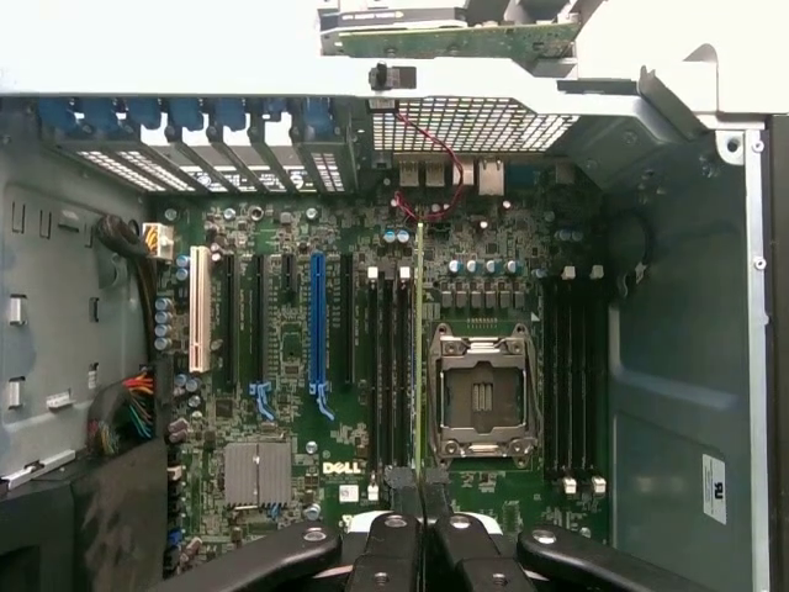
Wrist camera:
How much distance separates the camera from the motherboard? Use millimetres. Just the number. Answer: 346
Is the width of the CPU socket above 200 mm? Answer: no
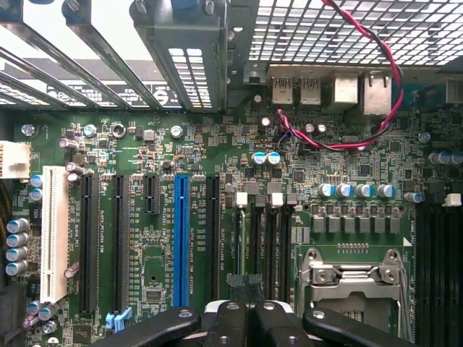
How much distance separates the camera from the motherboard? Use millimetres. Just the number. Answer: 184
